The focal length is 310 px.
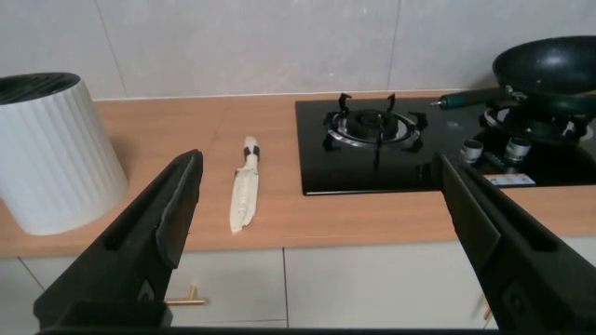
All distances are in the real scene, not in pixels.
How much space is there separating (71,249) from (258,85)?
632 millimetres

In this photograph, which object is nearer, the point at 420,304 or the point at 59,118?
the point at 59,118

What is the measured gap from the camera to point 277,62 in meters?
0.869

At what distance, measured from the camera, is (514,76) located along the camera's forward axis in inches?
28.80

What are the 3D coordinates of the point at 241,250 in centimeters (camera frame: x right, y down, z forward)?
(-8.3, 12.7, 45.7)

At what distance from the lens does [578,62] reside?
723 millimetres

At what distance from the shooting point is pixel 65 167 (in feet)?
1.359

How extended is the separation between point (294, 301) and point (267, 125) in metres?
0.379

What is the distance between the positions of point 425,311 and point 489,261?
627 millimetres

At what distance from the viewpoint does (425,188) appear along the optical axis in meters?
0.510

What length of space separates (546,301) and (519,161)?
63.0 centimetres

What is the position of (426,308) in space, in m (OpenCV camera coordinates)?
(0.260, 0.287, 0.611)

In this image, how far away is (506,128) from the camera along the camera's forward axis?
25.43 inches

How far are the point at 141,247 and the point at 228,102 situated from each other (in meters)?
0.791

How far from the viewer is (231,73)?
0.880 m

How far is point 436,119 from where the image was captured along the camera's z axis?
70.1 cm

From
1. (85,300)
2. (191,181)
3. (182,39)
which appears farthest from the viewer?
(182,39)

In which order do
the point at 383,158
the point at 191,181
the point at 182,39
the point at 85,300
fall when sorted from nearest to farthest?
1. the point at 85,300
2. the point at 191,181
3. the point at 383,158
4. the point at 182,39

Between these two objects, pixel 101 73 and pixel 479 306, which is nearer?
pixel 479 306

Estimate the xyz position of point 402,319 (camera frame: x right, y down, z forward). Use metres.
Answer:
(0.219, 0.318, 0.628)

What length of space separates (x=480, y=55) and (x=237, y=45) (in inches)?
27.88

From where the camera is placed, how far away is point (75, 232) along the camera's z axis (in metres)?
0.439

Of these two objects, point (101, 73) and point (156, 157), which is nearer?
point (156, 157)
